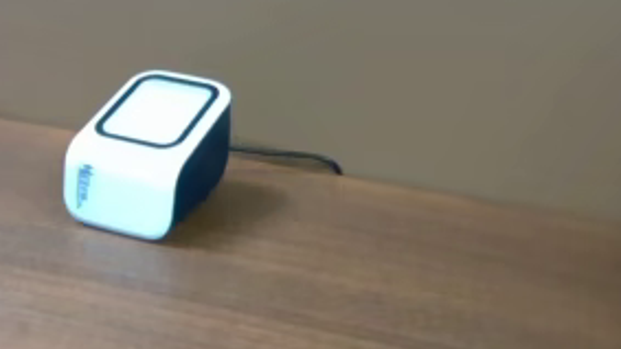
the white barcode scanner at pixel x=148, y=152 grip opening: 11 centimetres
